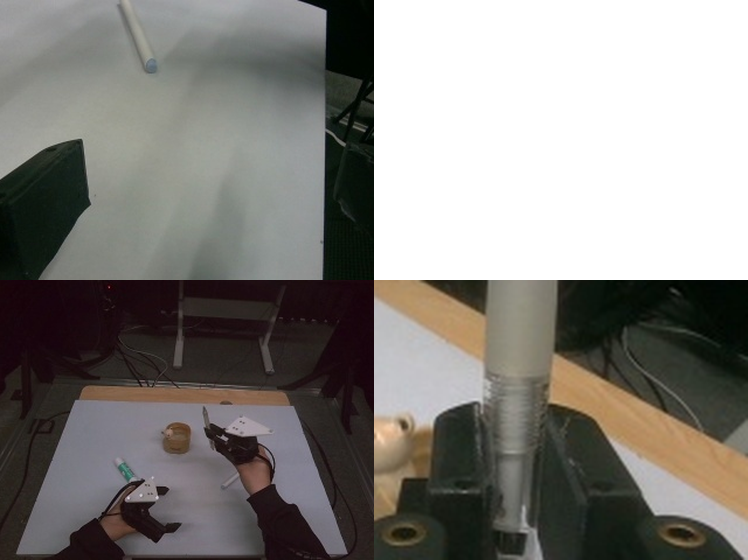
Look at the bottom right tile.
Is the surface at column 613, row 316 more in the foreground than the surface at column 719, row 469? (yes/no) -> no
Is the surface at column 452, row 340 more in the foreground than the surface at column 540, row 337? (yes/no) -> no
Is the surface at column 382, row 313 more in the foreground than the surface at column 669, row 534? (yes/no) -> no
